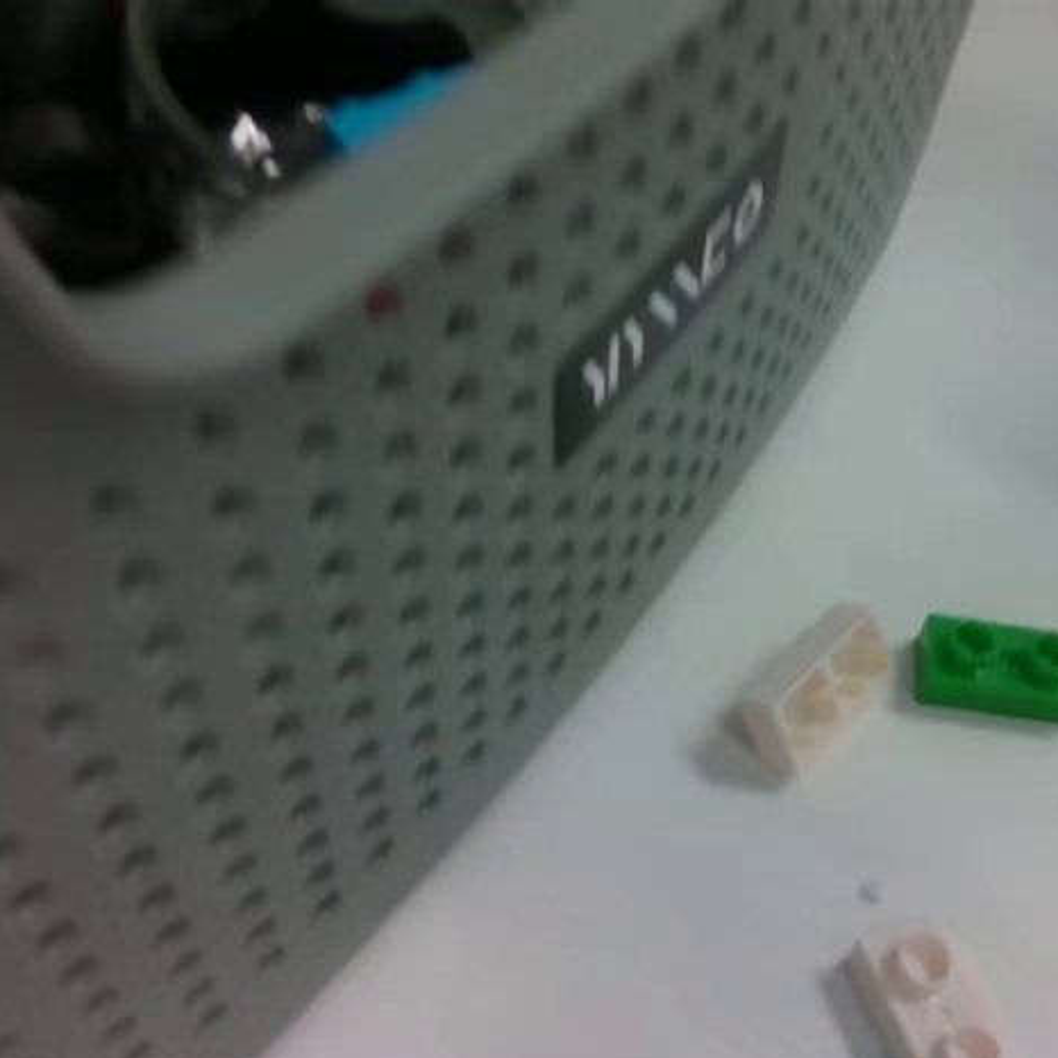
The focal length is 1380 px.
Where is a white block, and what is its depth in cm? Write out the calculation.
Pixel: (829, 675)
Edges: (757, 749), (878, 629)
Apparent size = sqrt((878 - 757)^2 + (749 - 629)^2) = 170 px
Physical size ≈ 3.3 cm
Distance = focal length * physical size / apparent size = 1380 * 3.3 / 170 = 26.8 cm
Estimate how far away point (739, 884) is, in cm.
24.5
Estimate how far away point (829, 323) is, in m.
0.29
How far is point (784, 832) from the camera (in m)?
0.25
